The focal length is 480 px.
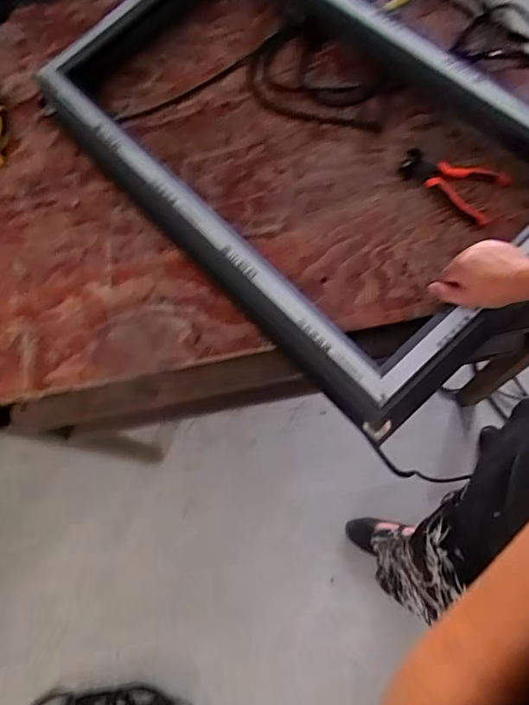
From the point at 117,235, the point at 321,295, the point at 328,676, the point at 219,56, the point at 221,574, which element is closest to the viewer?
the point at 321,295

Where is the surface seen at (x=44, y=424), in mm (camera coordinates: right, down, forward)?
(-365, 120, 797)

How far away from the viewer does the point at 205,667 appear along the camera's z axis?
129.6cm

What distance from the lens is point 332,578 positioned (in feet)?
4.299

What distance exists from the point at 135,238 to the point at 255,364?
31.6 cm

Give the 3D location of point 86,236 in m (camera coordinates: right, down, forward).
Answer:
(-0.319, -0.207, 0.859)

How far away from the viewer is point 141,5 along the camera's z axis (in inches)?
35.55

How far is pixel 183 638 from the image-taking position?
1329 millimetres

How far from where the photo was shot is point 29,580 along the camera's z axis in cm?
135.8

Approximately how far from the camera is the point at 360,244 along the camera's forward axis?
780 mm

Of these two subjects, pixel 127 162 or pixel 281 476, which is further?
pixel 281 476

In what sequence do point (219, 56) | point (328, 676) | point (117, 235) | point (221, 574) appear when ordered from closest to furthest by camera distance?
point (117, 235)
point (219, 56)
point (328, 676)
point (221, 574)

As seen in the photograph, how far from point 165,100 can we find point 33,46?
1.178 ft

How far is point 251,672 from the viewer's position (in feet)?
4.201

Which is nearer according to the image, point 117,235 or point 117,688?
point 117,235

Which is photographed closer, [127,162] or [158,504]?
[127,162]

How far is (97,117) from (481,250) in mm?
666

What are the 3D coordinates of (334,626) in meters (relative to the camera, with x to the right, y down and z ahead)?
(0.186, 0.733, 1.284)

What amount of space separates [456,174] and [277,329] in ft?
1.272

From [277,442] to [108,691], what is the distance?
0.804 metres

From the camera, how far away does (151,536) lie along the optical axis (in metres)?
1.414

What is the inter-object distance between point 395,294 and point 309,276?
0.138m

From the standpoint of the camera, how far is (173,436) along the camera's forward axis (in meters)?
1.416
